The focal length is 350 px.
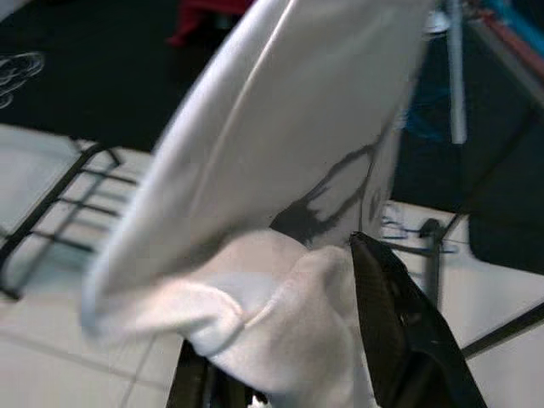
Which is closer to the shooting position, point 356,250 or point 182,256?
point 182,256

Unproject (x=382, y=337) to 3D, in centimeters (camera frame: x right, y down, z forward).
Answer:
(2.4, 3.0, 7.5)

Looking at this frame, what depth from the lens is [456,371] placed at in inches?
2.53

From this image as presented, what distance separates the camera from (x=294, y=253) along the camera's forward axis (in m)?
0.09

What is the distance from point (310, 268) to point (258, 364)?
0.092ft

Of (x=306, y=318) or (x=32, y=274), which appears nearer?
(x=306, y=318)

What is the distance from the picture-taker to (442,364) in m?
0.06

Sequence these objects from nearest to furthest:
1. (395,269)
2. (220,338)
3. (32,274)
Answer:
(220,338), (395,269), (32,274)

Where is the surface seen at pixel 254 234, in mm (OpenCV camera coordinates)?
(-4, 9, 90)

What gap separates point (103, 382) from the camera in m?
0.82

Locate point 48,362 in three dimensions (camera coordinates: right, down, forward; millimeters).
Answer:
(-548, 396, 840)

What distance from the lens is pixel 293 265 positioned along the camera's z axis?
0.277 feet

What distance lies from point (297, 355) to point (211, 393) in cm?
1.9

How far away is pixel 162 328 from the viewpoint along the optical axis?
63 mm

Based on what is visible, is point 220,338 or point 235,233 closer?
point 220,338

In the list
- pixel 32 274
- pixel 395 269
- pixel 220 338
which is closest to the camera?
pixel 220 338

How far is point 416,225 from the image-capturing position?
3.160ft

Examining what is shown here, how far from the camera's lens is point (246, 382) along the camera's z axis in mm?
66

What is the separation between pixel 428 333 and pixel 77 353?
39.33 inches

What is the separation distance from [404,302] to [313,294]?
0.02m

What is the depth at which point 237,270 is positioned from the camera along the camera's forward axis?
0.08 metres

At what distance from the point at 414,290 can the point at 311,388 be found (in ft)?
0.11
